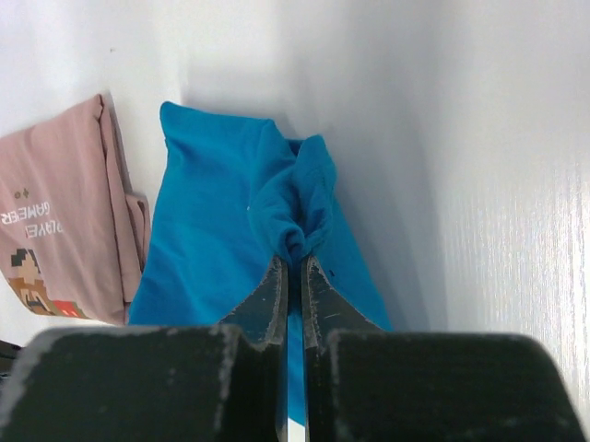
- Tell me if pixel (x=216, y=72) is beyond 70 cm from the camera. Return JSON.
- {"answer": false}
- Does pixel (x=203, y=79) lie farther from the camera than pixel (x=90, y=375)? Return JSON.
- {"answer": true}
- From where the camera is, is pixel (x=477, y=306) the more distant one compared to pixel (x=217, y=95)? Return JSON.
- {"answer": false}
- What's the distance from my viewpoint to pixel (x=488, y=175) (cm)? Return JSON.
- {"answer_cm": 21}
